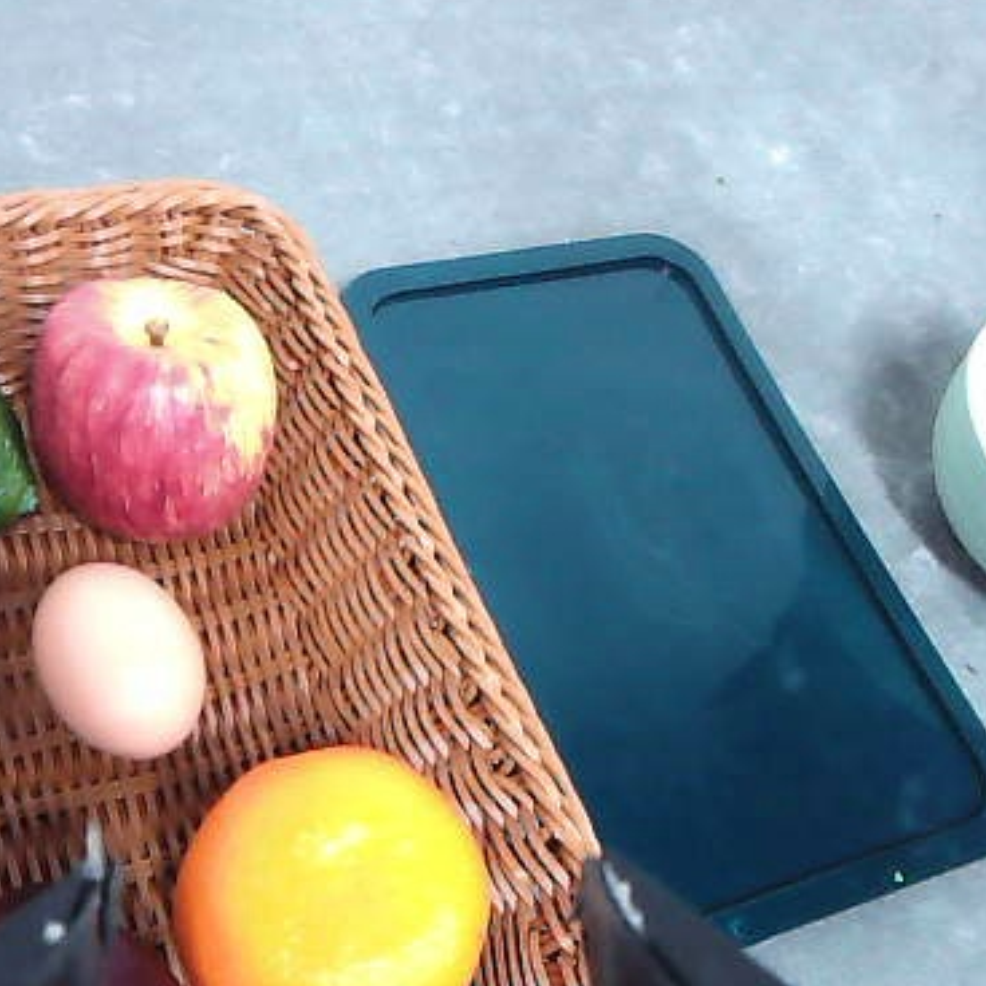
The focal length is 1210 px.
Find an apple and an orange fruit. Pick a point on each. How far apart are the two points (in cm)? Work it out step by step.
Apple: at (151, 395), depth ≈ 32.6 cm
Orange fruit: at (330, 909), depth ≈ 28.0 cm
Difference in the image plane ≈ 13.5 cm
Depth difference = 32.6 - 28.0 = 4.6 cm
Straight-line distance = sqrt(difference in the image plane^2 + depth difference^2) = sqrt(13.5^2 + 4.6^2) = 14.3 cm
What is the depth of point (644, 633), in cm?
41.7
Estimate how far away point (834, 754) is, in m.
0.411
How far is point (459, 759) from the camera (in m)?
0.332
